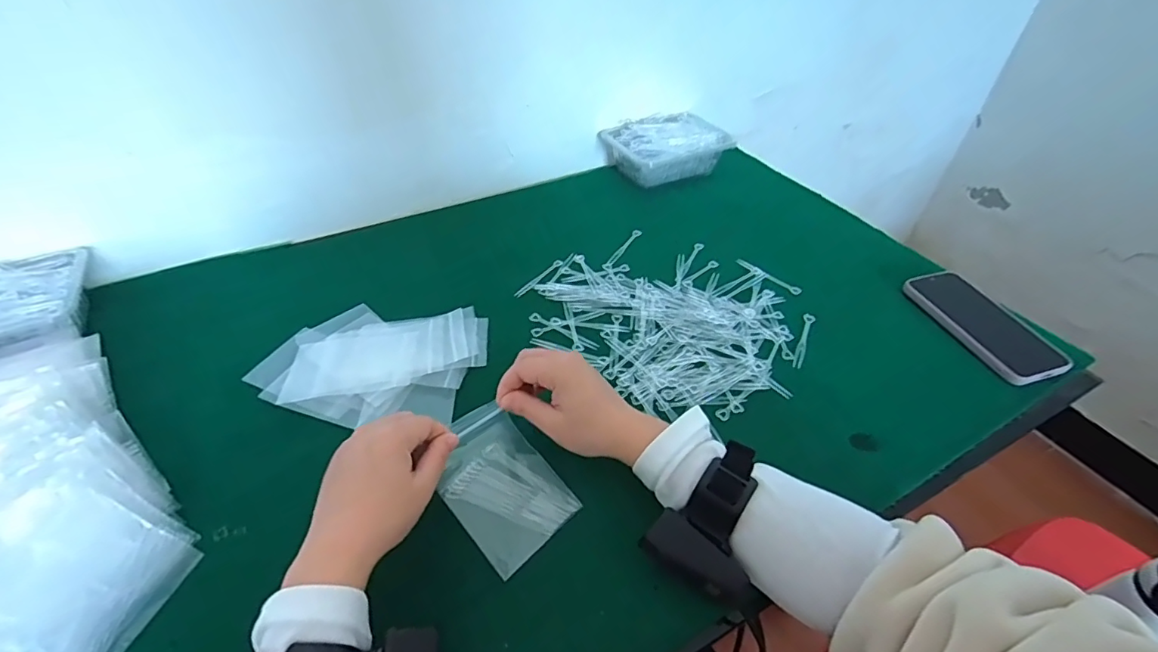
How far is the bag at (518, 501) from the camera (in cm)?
40.5
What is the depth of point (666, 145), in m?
0.762
